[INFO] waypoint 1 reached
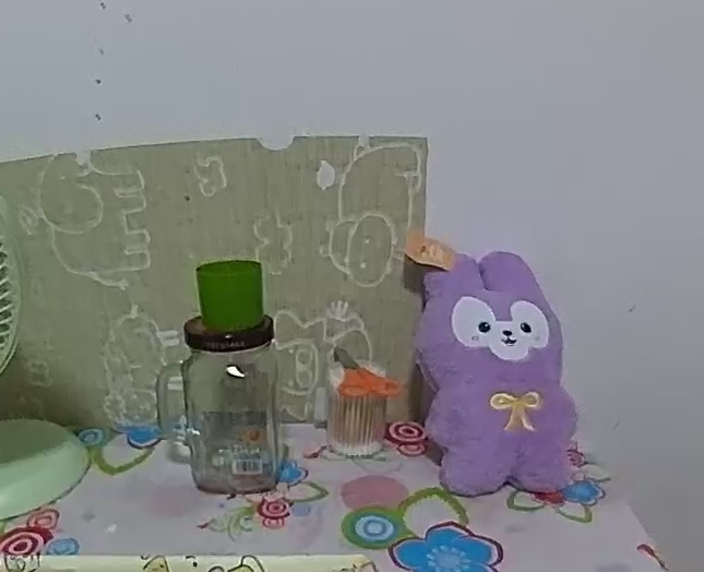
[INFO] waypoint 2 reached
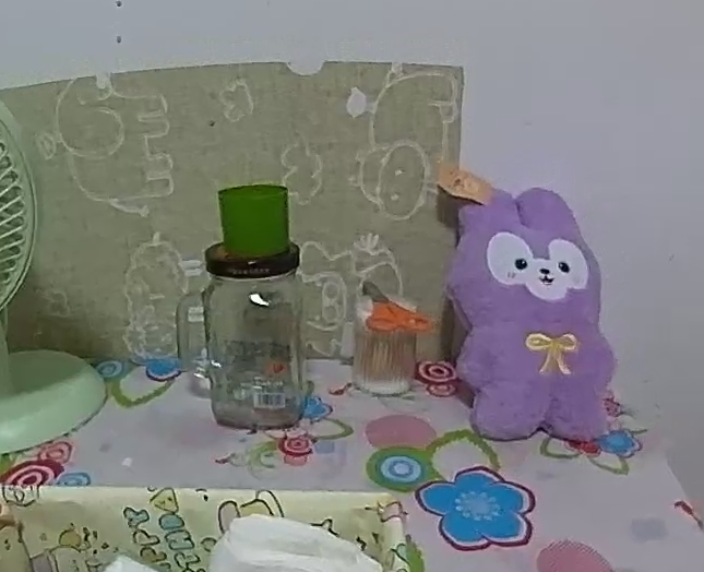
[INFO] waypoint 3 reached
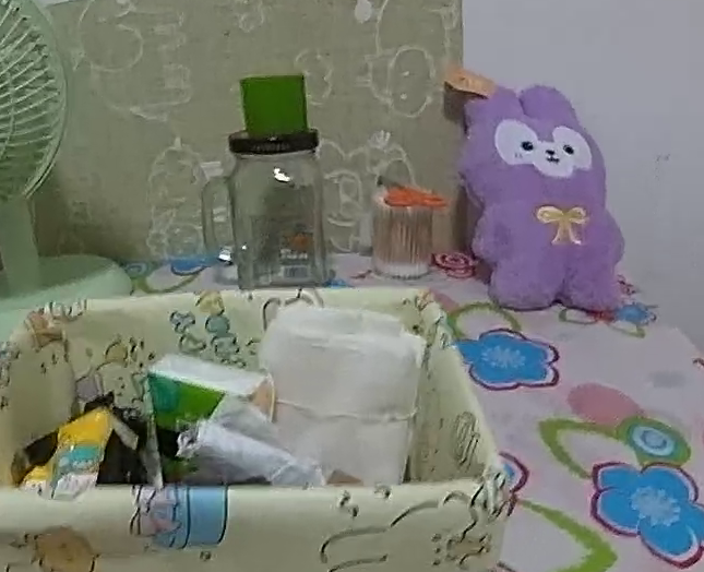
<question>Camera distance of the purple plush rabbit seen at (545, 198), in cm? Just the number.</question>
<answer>55.4</answer>
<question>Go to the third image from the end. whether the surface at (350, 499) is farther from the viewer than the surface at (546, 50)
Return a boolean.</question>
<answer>False</answer>
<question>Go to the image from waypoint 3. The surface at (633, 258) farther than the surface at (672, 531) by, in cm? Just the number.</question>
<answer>40.8</answer>
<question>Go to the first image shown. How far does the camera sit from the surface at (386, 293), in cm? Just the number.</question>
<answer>66.1</answer>
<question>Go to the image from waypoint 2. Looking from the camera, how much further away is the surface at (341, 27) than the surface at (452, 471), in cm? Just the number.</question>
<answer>9.3</answer>
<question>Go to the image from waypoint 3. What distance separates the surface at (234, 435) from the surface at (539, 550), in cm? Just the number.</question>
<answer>15.4</answer>
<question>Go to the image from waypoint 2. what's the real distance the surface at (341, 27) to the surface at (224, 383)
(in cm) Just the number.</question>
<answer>32.9</answer>
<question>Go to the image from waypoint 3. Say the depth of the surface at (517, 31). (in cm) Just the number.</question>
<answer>62.7</answer>
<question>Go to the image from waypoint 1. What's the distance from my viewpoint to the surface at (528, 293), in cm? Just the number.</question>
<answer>61.5</answer>
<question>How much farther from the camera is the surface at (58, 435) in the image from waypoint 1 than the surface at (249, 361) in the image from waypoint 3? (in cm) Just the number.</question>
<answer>26.3</answer>
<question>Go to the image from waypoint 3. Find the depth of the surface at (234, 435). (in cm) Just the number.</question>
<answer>25.6</answer>
